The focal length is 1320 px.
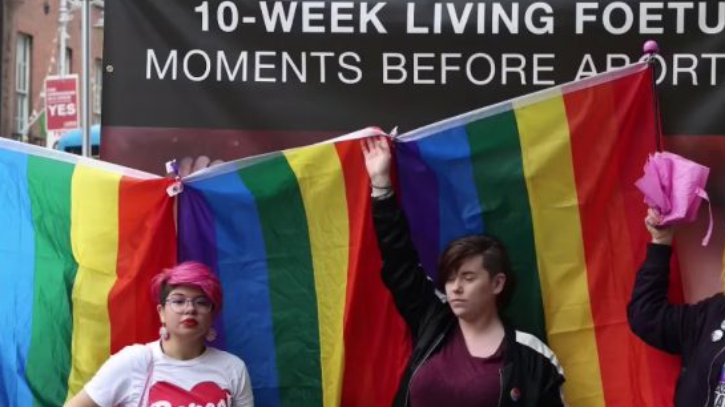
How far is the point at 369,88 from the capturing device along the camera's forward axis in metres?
5.41

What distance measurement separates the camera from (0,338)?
5.11m

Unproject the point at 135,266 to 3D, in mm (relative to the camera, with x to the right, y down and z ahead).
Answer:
(-864, 240, 4987)

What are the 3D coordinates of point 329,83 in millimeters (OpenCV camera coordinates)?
(-137, -494, 5408)

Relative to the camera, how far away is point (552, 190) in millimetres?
4935

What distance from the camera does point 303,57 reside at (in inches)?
213

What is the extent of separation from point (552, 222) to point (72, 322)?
1.87 meters

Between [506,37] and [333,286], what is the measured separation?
4.11 feet

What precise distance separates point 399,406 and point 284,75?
1538 mm

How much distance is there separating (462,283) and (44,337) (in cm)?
169

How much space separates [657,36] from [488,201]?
1.00 meters

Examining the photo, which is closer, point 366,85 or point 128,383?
point 128,383

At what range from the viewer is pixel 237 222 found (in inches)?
198

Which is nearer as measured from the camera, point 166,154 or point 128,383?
point 128,383

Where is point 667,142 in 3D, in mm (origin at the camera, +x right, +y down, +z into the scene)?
(1220, -242, 5288)

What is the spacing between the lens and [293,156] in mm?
4986

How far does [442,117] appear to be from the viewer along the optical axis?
17.7ft

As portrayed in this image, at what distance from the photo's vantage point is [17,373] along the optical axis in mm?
5072

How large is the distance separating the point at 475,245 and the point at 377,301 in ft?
2.00

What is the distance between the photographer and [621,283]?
4.91 meters
